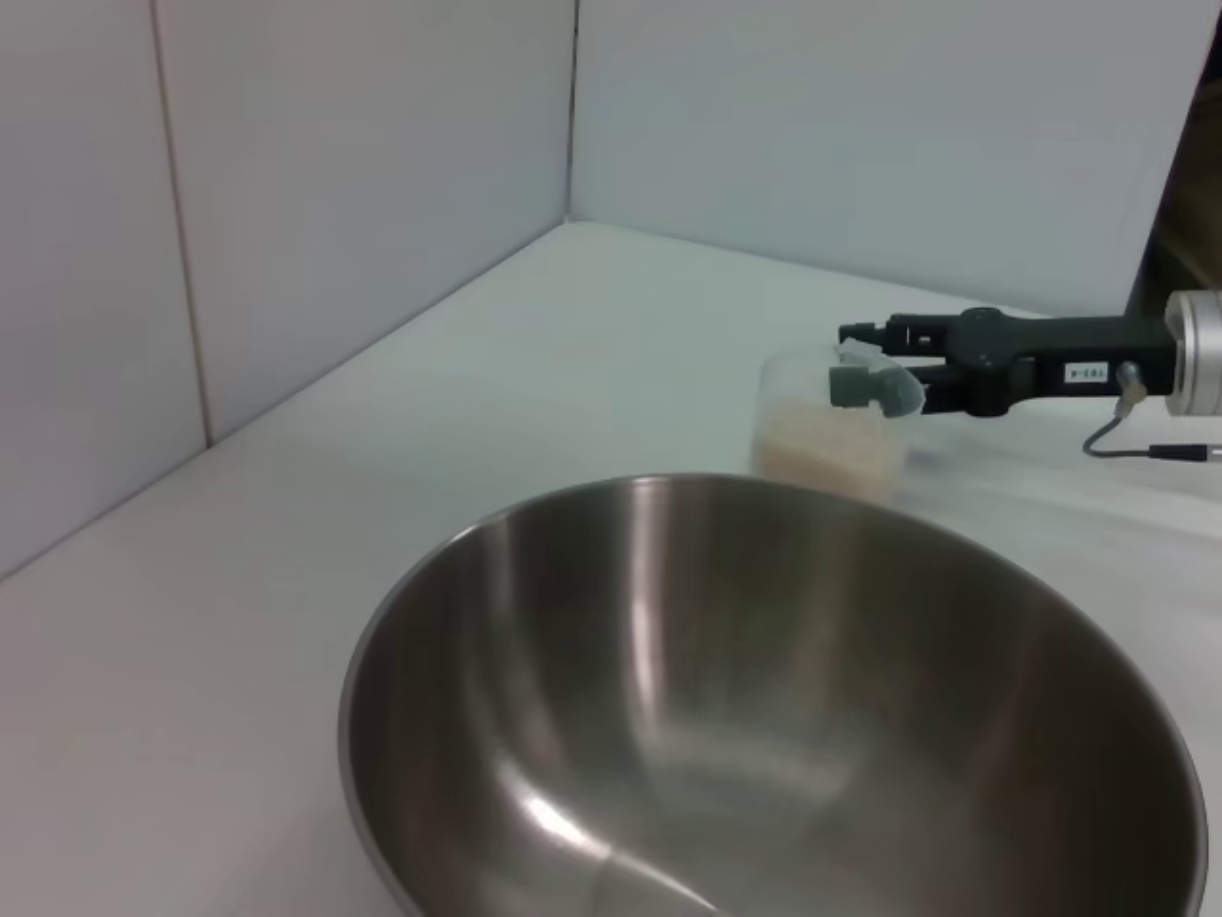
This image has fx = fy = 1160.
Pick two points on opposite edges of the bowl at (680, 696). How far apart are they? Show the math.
Actual size ≈ 22.4 cm
Opposite edges: (344, 696), (1154, 696)
Size in the image = 1154 - 344 = 810 px
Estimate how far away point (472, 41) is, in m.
0.690
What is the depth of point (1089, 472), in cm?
59.6
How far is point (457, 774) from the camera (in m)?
0.359
